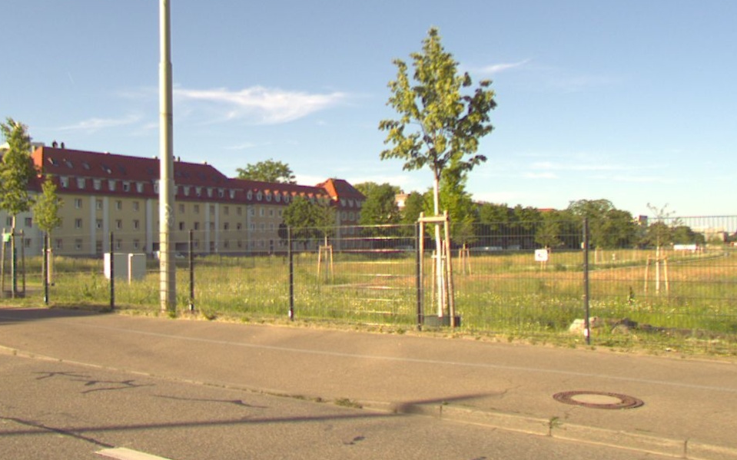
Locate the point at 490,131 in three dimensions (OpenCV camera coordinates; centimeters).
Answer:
(211, -171, 1446)

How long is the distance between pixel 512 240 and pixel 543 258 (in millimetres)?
523

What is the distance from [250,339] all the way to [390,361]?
10.1ft

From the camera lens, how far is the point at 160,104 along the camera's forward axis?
51.6 ft

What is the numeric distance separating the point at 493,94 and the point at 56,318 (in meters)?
9.99

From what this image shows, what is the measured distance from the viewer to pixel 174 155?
1584cm

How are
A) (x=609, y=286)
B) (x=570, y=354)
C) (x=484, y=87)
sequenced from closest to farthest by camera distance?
(x=570, y=354) → (x=484, y=87) → (x=609, y=286)

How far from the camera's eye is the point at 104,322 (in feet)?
48.8

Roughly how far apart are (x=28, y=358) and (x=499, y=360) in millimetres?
6729

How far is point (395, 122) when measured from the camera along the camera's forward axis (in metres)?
14.7

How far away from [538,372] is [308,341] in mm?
4037

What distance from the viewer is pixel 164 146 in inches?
618

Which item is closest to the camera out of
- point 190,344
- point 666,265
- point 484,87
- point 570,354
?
point 570,354

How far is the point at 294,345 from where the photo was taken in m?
11.9

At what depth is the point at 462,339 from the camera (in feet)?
39.9

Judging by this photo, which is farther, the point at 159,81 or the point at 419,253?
the point at 159,81

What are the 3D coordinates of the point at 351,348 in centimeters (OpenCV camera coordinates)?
(-28, 171, 1163)

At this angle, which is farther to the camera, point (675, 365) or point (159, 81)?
point (159, 81)

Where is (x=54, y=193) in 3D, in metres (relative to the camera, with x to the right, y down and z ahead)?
(-17.23, -2.00, 39.99)

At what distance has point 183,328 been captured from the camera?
14048 millimetres

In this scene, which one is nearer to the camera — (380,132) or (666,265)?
(380,132)

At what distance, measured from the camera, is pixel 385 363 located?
407 inches

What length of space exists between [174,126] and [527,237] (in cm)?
799
